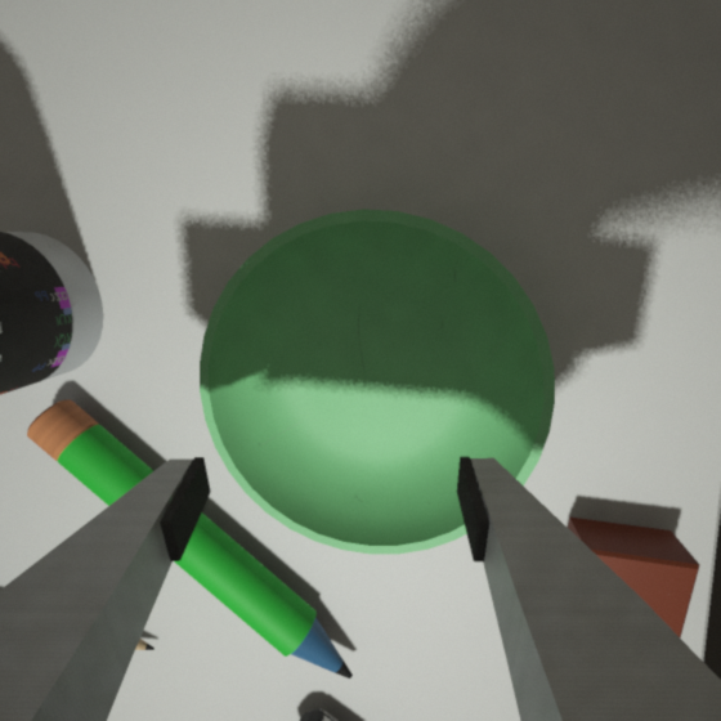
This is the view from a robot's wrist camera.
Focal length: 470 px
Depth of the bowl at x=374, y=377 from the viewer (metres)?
Its depth is about 0.156 metres.
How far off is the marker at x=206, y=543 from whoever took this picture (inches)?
The marker at x=206, y=543 sits about 6.6 inches away.
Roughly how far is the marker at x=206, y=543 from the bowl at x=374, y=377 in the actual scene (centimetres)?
It's about 8.5 centimetres.
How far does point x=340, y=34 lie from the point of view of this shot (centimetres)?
13.8 centimetres, roughly.
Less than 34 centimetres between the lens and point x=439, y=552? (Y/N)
Y
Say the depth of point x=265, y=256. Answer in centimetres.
Its depth is about 13.4 centimetres.
